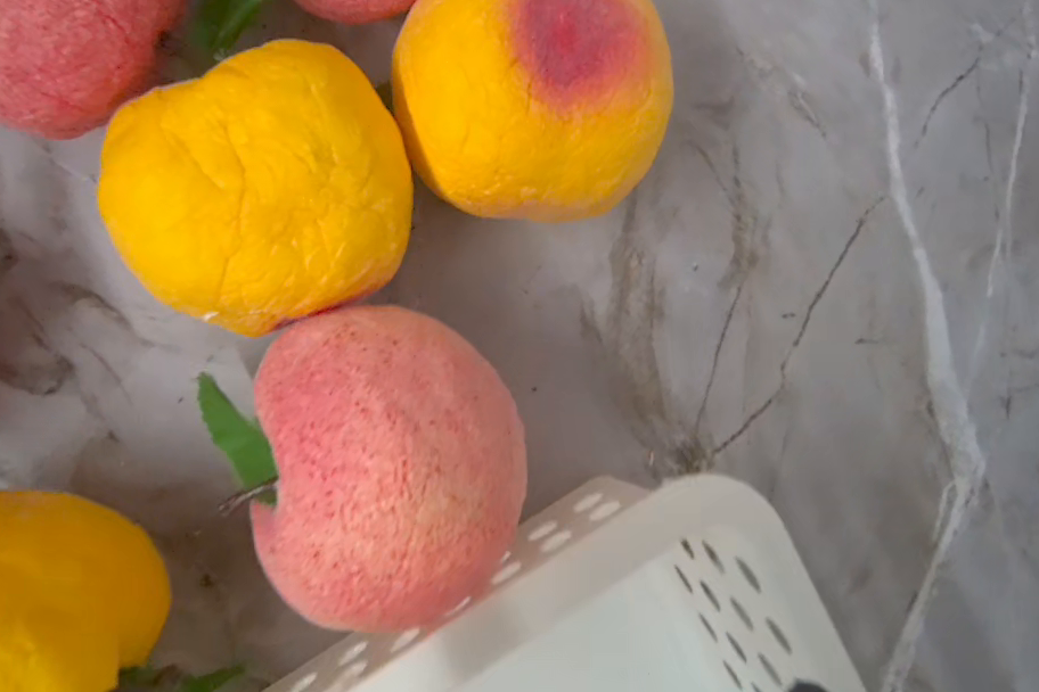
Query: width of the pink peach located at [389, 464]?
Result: approx. 5.8 centimeters
